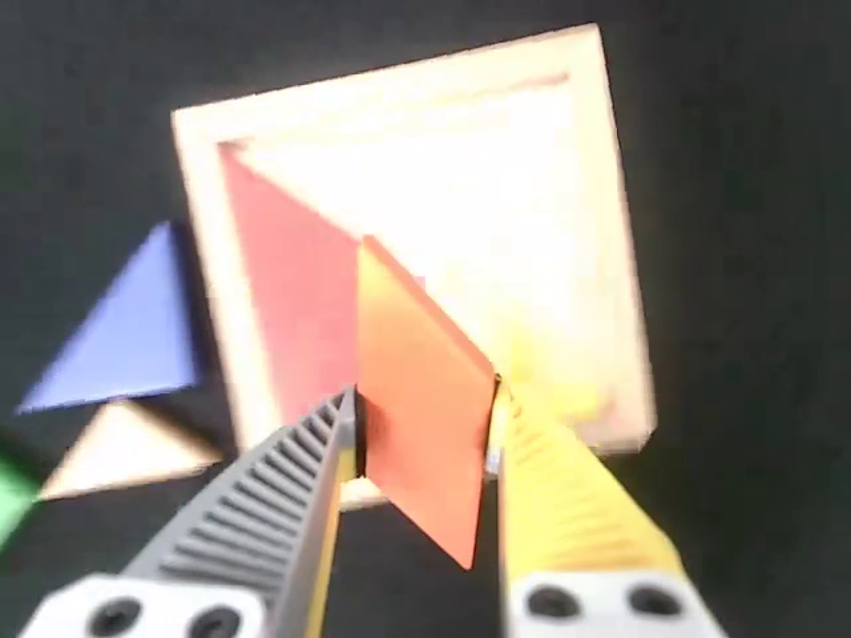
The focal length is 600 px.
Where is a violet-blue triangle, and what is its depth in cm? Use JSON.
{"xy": [124, 334], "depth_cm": 16.9}
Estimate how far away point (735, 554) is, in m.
0.196
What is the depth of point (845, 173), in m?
0.182
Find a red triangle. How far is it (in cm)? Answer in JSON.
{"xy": [286, 285], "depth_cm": 16.8}
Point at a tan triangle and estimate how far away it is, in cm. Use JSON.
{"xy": [121, 445], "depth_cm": 17.7}
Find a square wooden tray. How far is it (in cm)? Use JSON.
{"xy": [605, 200], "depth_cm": 17.4}
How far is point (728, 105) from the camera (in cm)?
17.6
